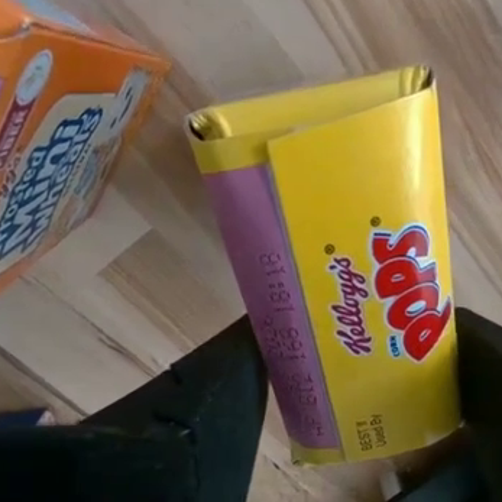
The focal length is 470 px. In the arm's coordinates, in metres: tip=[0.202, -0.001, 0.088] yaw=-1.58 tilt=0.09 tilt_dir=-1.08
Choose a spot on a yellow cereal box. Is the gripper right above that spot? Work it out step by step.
Yellow cereal box: at (355, 275)
Spot straight below the gripper: (366, 326)
Error right in the picture ≈ -0.007 m
Error up in the picture ≈ 0.023 m
Picture right, in the arm's axes = (cos(yaw), sin(yaw)) = (cos(-1.58), sin(-1.58)) = (-0.009, -1.000)
Picture up, in the arm's axes = (-sin(yaw), cos(yaw)) = (1.000, -0.009)
Move = error right × picture right + error up × picture up = -0.007 × (-0.009, -1.000) + 0.023 × (1.000, -0.009) = (0.023, 0.007) m
Goal = tip + move = (0.202, -0.001) + (0.023, 0.007) = (0.225, 0.006) m
Length of the move = √(0.023² + 0.007²) = 0.024 m
Lined up (within 0.02 m)? 0.024 ≥ 0.02, so no
